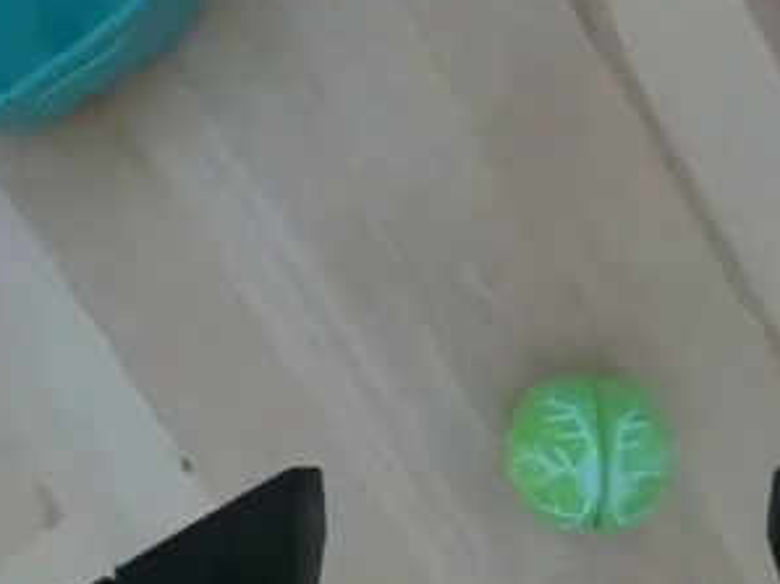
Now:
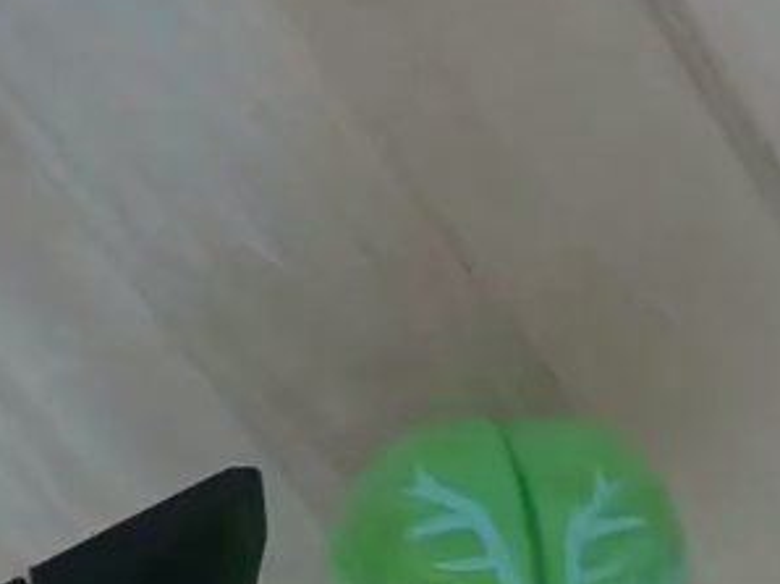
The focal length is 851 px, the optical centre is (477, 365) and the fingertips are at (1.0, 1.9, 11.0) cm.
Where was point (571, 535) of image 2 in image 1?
[619, 427]
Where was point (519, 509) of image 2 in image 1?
[595, 414]
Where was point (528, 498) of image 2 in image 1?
[600, 409]
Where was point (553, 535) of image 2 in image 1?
[610, 426]
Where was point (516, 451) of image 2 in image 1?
[597, 390]
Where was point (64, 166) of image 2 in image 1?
[383, 235]
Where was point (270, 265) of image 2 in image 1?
[481, 296]
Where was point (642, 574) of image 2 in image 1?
[650, 447]
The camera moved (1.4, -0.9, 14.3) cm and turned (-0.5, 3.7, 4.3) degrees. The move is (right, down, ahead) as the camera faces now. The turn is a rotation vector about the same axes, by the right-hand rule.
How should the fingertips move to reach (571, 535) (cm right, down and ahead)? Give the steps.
Same point in image 1: (619, 427)
Lens distortion: small
Without the rotation = (619, 427) rotated by (0.5, -3.7, -4.3) degrees = (567, 410)
Shift in y = 410 - 535 = -125 px
Pixels from centre = 410 - 365 = 45 px
Depth = (focal length × move down - pixels from centre × move ahead) / shift = (851 × (-0.9) - 45 × 14.3) / (-125) = (-765.9 - 643.5) / (-125) = -1409.4 / (-125) = 11.3 cm
Right of the camera = (x - centre x) × depth / focal length = (571 - 477) × 11.3 / 851 = 1.2 cm
Down from the camera = (y - centre y) × depth / focal length = (535 - 365) × 11.3 / 851 = 2.3 cm
Offset = (right, down, depth) - fingertips = (1.2, 2.3, 11.3) - (1.0, 1.9, 11.0) = (0.2, 0.4, 0.3) cm
Between the fingers? yes
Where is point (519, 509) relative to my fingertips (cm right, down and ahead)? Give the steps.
Same point in image 1: (595, 414)
Lens distortion: small
Without the rotation = (595, 414) rotated by (0.5, -3.7, -4.3) degrees = (542, 399)
Shift in y = 399 - 509 = -110 px
Pixels from centre = 399 - 365 = 34 px
Depth = (focal length × move down - pixels from centre × move ahead) / shift = (851 × (-0.9) - 34 × 14.3) / (-110) = (-765.9 - 486.2) / (-110) = -1252.1 / (-110) = 11.4 cm
Right of the camera = (x - centre x) × depth / focal length = (519 - 477) × 11.4 / 851 = 0.6 cm
Down from the camera = (y - centre y) × depth / focal length = (509 - 365) × 11.4 / 851 = 1.9 cm
Offset = (right, down, depth) - fingertips = (0.6, 1.9, 11.4) - (1.0, 1.9, 11.0) = (-0.4, 0.0, 0.4) cm
Between the fingers? yes
